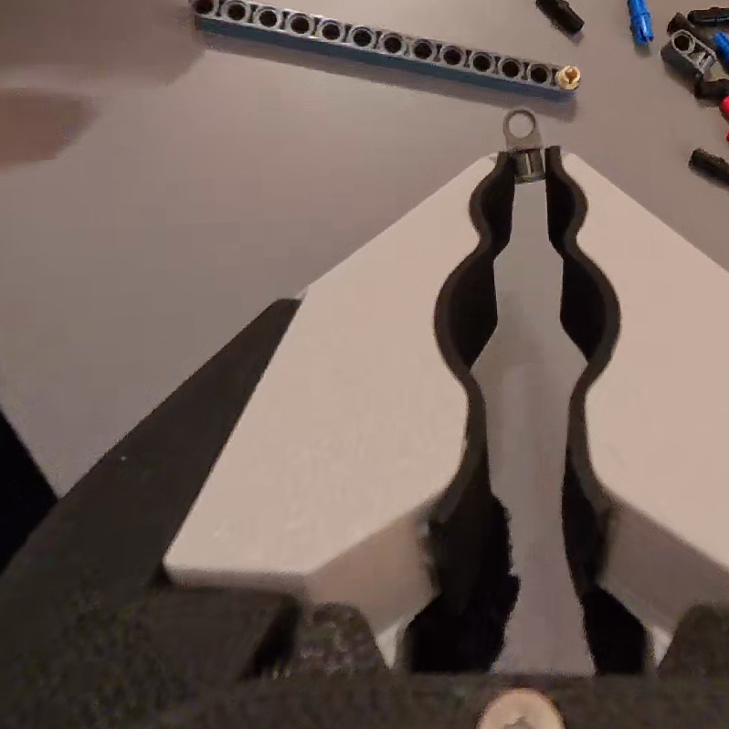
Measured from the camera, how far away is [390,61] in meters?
0.189

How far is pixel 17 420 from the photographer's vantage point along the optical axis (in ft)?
0.641

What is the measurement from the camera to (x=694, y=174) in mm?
190

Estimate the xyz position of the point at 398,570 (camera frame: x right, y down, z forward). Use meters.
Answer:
(0.005, 0.018, 0.074)

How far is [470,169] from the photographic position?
11.7 centimetres

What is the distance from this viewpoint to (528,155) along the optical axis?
0.438 ft

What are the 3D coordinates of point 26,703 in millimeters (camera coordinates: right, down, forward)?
(-23, 23, 67)

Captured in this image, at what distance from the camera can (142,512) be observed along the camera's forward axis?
7.8 cm

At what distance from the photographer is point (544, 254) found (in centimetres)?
19.2

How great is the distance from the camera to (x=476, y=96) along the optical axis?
0.633ft

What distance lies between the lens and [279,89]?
19.5cm

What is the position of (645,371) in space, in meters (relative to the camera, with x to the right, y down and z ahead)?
(0.032, 0.000, 0.080)
